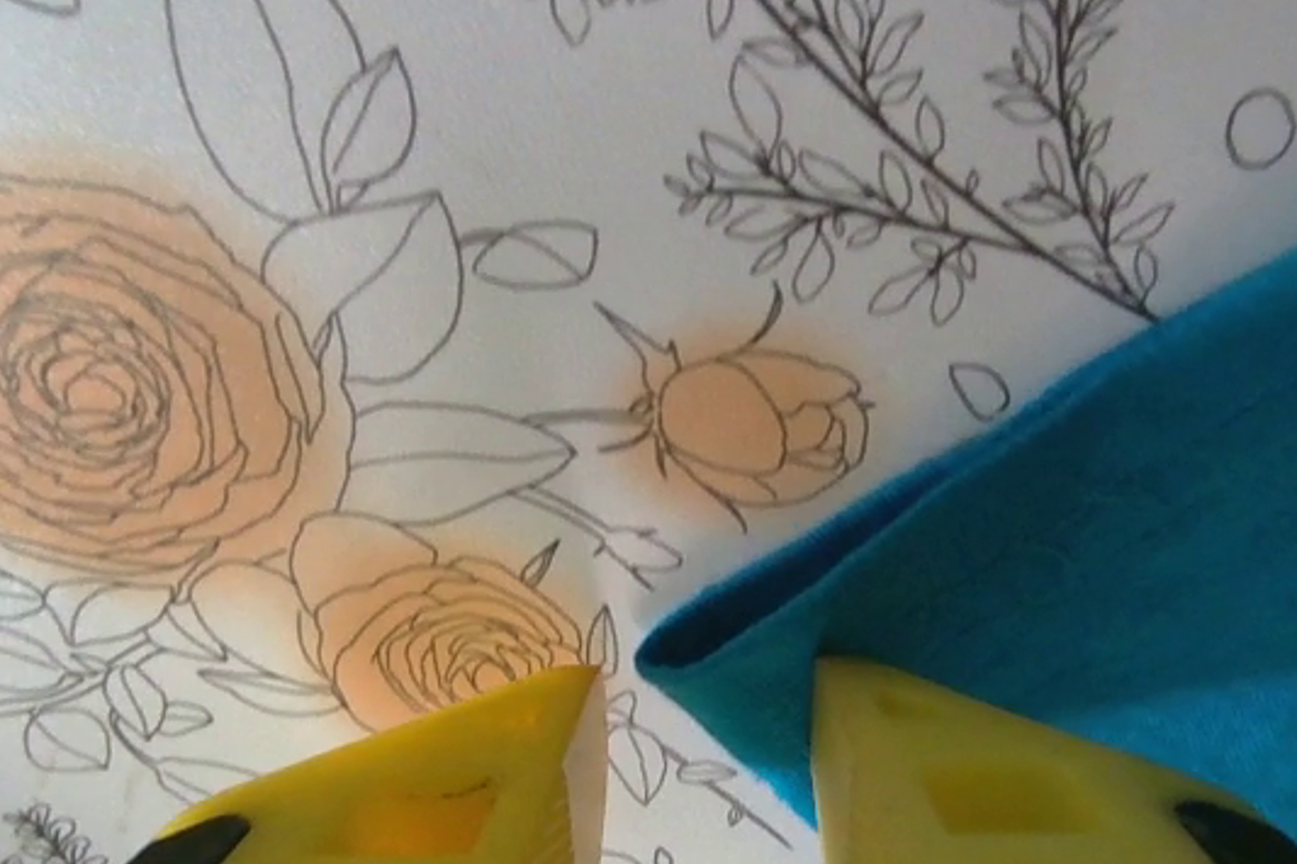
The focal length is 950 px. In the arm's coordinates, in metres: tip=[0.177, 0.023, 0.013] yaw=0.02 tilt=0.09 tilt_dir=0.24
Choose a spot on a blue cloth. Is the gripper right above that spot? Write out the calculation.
Blue cloth: pixel (1193, 565)
Where the gripper would land: (706, 688)
Error right in the image ≈ 0.046 m
Error up in the image ≈ 0.014 m
Image right, in the arm's axes = (cos(yaw), sin(yaw)) = (cos(0.02), sin(0.02)) = (1.000, 0.020)
Image up, in the arm's axes = (-sin(yaw), cos(yaw)) = (-0.020, 1.000)
Move = error right * image right + error up * image up = 0.046 * (1.000, 0.020) + 0.014 * (-0.020, 1.000) = (0.046, 0.015) m
Target = tip + move = (0.177, 0.023) + (0.046, 0.015) = (0.223, 0.038) m
Length of the move = sqrt(0.046^2 + 0.015^2) = 0.048 m
Lined up (within 0.02 m)? 0.048 >= 0.02, so no
